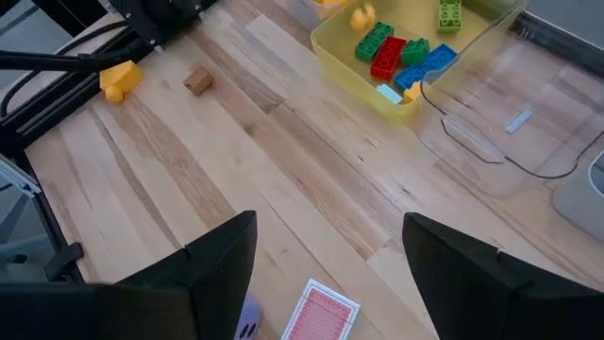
Lining my fingers up with the green brick near [416, 51] takes a sideways move of 156 mm to the right.
The along-axis distance from the fingertips to the green brick near [416, 51] works out to 386 mm.
Measured along the approach axis, the fingertips are short of the pink-backed card deck near [326, 312] by 184 mm.
